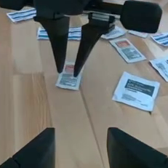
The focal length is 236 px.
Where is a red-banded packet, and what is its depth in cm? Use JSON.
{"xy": [69, 81], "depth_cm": 33.3}
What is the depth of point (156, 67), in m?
0.35
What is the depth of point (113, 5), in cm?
25.5
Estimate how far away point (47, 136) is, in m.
0.09
